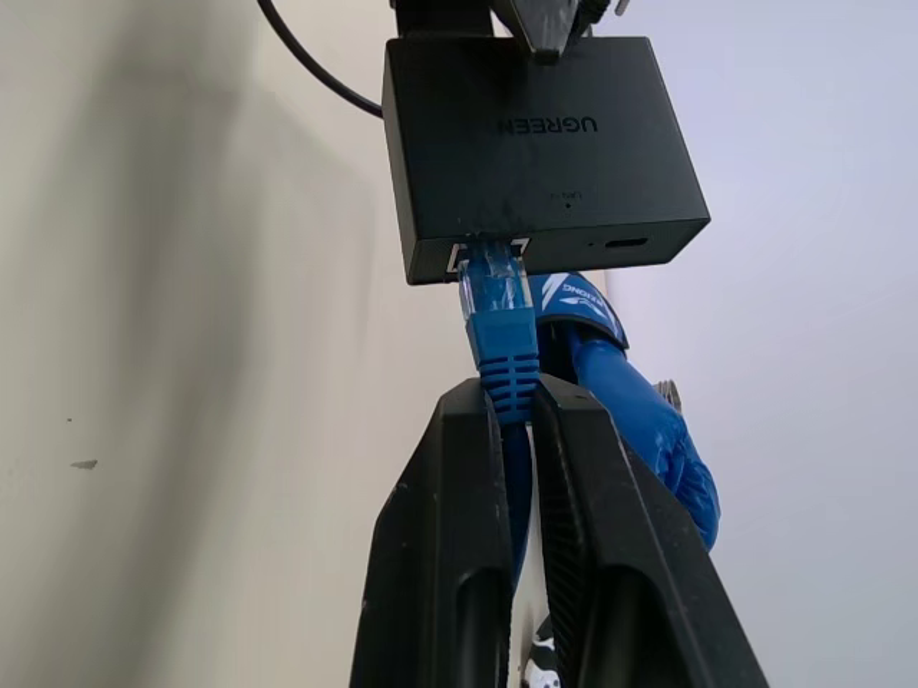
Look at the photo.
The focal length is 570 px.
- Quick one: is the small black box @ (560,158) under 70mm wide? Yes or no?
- Yes
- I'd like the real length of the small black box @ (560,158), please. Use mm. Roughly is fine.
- Approximately 59mm
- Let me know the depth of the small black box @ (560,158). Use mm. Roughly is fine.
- Approximately 109mm
